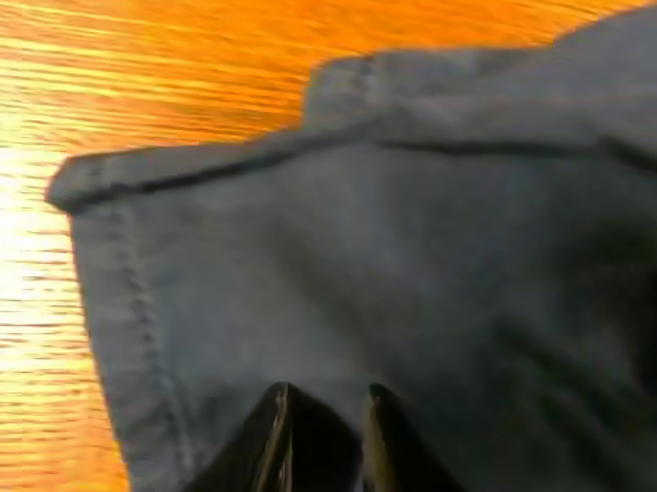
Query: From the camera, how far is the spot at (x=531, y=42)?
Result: The depth is 5.1 inches.
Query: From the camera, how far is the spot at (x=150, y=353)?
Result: The depth is 3.8 inches.
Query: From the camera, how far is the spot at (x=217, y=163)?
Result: The depth is 4.2 inches.
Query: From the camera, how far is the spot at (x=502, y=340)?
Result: The depth is 4.5 inches.
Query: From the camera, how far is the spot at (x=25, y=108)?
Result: The depth is 3.9 inches.
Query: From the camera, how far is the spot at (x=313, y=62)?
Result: The depth is 4.5 inches.
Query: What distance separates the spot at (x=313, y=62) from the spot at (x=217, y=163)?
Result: Roughly 1.4 inches.
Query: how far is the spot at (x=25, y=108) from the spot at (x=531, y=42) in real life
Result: It comes to 5.3 inches.
